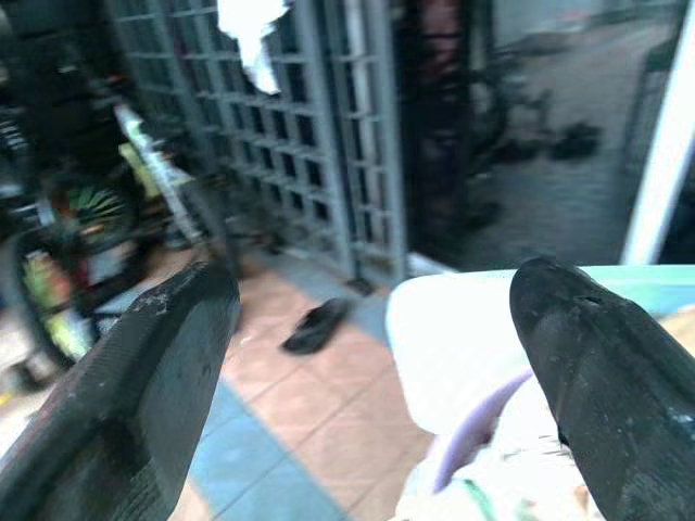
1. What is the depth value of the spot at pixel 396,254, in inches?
47.1 in
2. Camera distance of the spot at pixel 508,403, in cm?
30.9 cm
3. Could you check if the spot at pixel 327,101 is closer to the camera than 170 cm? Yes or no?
yes
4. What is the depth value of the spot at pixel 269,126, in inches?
53.1 in
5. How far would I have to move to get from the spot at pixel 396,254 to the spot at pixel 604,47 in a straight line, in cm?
64.9 cm
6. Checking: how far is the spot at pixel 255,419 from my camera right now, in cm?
104.5 cm
